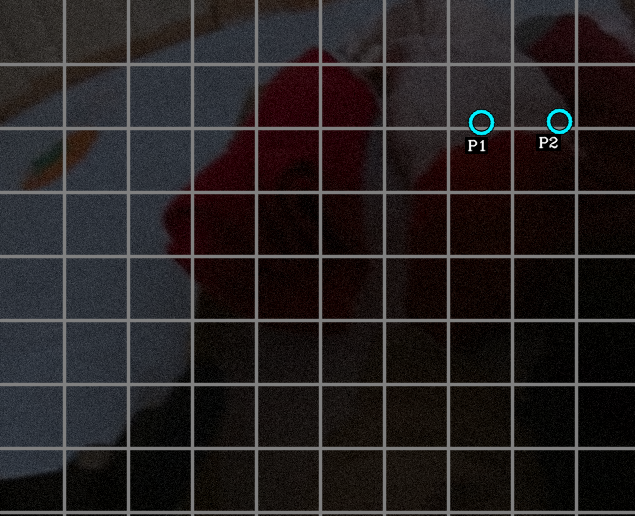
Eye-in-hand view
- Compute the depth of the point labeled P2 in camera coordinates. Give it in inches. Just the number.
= 5.8
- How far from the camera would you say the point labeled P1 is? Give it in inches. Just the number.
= 6.0
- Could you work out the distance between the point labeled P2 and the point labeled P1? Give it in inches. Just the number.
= 1.2
